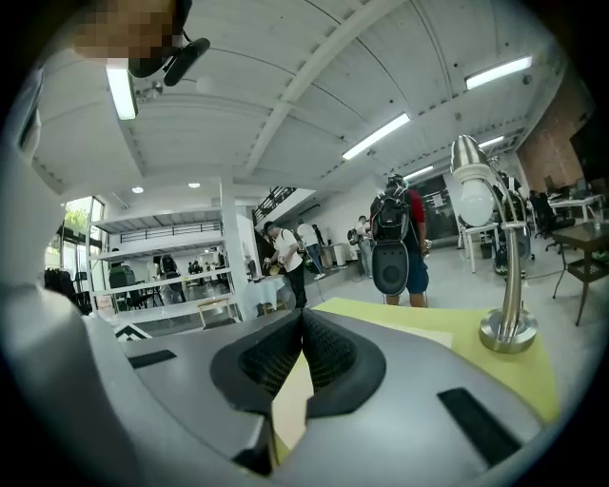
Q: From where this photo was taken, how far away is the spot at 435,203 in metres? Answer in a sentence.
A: It's about 3.91 m away.
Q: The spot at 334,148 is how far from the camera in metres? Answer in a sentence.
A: The spot at 334,148 sits about 2.47 m away.
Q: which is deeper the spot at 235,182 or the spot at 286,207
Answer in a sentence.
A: The spot at 286,207 is the farther one.
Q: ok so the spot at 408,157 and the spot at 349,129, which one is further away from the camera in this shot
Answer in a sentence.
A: I'd go with the spot at 408,157.
